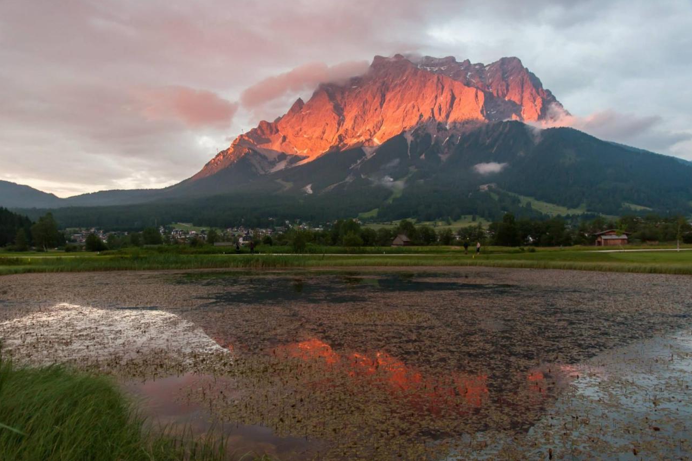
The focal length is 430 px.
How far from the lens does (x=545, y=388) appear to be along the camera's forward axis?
12004 millimetres

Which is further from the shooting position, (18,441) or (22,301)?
(22,301)

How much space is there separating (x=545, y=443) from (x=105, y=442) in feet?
27.2

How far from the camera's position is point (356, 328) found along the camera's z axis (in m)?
19.9

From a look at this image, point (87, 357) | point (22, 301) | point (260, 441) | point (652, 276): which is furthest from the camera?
point (652, 276)

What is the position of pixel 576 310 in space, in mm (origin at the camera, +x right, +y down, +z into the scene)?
(12940, 4498, 23973)

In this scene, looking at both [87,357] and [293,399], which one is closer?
[293,399]

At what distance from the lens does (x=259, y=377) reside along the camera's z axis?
514 inches

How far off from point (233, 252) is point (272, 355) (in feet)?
219

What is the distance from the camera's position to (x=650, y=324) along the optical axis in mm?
20127

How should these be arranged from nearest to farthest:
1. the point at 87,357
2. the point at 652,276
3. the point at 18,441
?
the point at 18,441, the point at 87,357, the point at 652,276

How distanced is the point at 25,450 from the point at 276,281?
36.0 m

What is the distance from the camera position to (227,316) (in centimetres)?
2318

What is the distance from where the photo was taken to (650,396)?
37.1ft

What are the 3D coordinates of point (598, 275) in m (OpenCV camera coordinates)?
(25.44, 4.58, 43.07)

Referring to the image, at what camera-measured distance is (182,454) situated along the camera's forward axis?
23.0 feet

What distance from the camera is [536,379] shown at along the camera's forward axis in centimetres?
1277

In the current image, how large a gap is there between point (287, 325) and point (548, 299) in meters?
17.7

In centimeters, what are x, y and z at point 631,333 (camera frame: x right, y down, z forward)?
(1231, 444, 1843)

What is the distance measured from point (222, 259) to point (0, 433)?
5466cm

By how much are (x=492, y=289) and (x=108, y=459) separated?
31028 mm

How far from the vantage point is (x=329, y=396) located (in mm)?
11519

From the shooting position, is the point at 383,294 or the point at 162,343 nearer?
the point at 162,343
